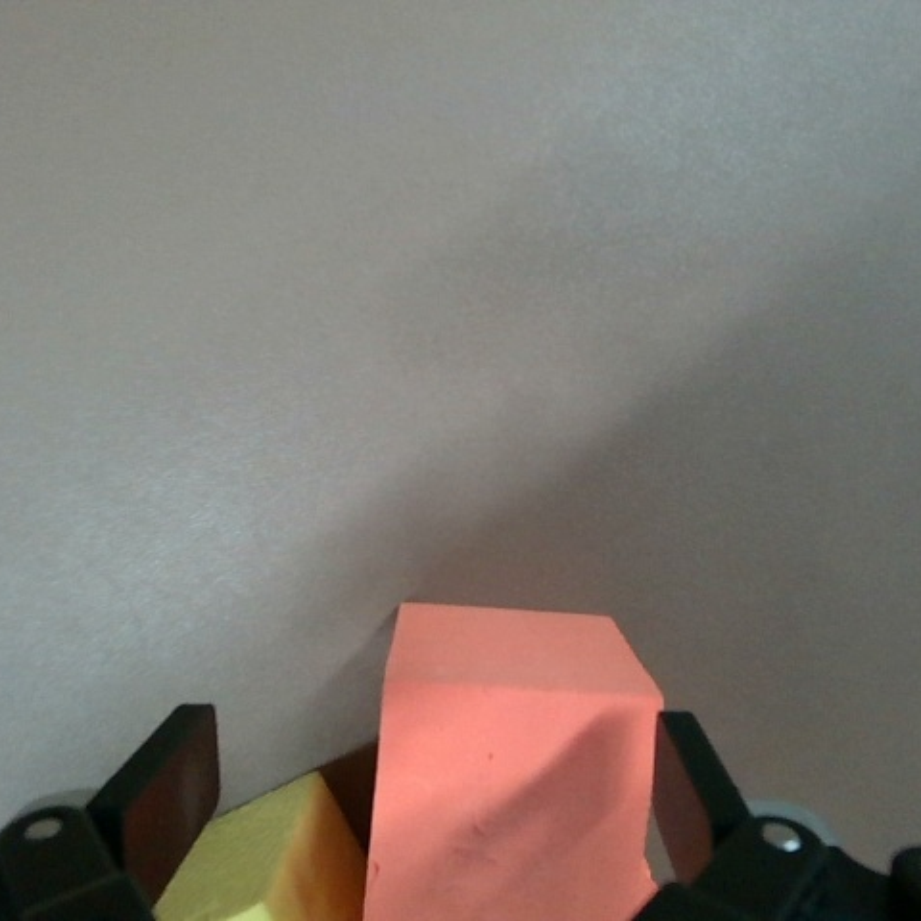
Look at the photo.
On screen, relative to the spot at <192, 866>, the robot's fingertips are higher.
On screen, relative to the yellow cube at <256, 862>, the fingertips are higher.
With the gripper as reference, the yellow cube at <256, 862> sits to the left.
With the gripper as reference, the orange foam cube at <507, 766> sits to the right.
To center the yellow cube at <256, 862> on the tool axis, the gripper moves 4.7 cm to the left and 3.9 cm down.
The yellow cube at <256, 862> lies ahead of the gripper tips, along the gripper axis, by 1.9 cm.
